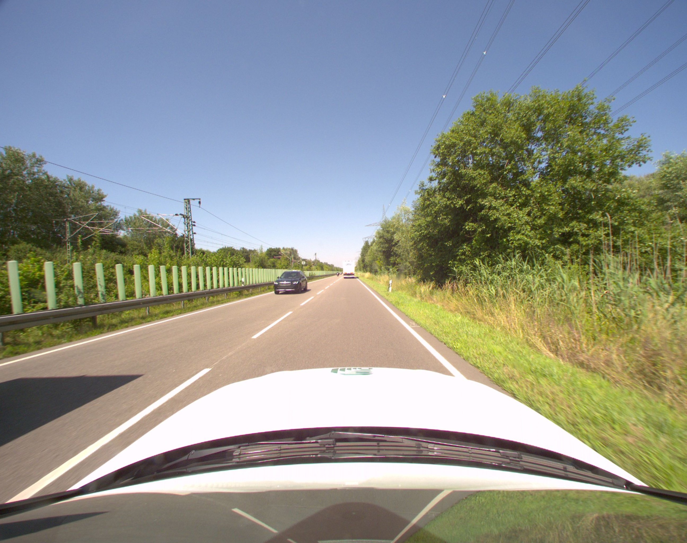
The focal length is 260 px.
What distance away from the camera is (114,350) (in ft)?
17.4

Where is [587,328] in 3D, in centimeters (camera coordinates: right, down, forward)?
(496, 119, 533)

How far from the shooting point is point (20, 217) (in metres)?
3.04

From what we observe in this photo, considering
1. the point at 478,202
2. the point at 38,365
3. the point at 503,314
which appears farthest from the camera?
the point at 478,202

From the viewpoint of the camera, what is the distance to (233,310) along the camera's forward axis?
35.4 feet

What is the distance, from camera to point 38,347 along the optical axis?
318cm

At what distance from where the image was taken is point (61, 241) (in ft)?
11.4

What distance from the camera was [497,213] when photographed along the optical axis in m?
9.34

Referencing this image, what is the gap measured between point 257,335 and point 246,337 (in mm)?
254

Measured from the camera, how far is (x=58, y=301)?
3.40 metres

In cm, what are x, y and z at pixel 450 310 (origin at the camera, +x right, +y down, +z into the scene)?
(375, 145, 937)

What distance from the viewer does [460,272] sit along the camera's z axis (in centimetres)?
1304

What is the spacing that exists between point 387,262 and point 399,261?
8706mm

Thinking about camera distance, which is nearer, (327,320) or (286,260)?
(327,320)

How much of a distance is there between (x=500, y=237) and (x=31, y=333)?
46.6 ft

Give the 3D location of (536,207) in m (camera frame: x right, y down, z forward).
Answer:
(6.34, -2.08, 8.68)

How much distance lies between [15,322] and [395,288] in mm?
19641

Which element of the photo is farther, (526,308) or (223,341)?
(526,308)

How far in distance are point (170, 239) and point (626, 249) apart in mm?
21515

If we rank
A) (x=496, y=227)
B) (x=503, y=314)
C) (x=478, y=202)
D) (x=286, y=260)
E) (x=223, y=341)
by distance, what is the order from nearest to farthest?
(x=223, y=341)
(x=503, y=314)
(x=496, y=227)
(x=478, y=202)
(x=286, y=260)

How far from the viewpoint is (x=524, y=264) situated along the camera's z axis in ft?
25.7

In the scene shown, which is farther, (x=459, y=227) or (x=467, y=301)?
(x=459, y=227)

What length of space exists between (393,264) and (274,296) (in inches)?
877
